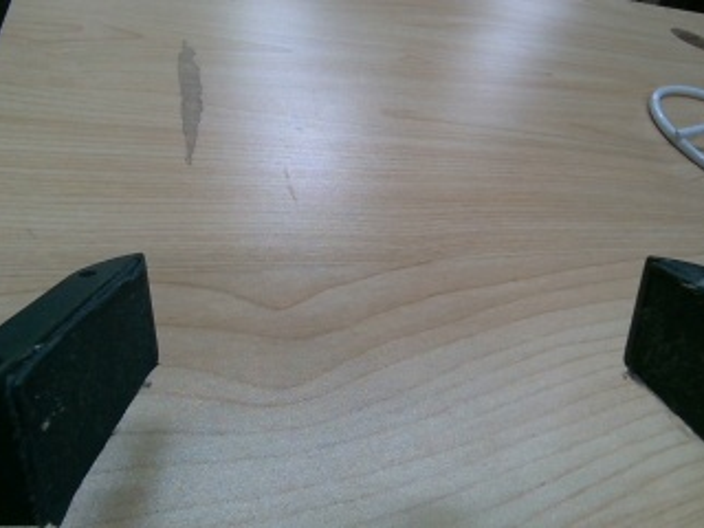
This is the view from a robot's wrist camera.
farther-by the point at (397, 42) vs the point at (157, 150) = 11.2 cm
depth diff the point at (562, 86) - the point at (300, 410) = 18.0 cm
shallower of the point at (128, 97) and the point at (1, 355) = The point at (1, 355)
